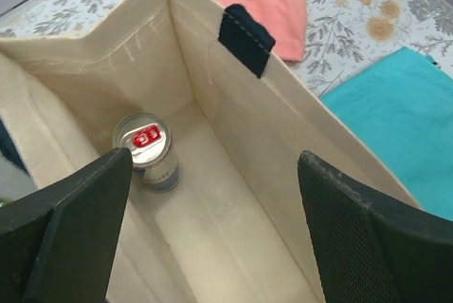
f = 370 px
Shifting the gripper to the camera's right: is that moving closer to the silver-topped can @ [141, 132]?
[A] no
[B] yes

[A]

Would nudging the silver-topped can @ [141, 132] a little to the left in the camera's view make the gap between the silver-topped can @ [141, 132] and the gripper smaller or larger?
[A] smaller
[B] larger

[B]

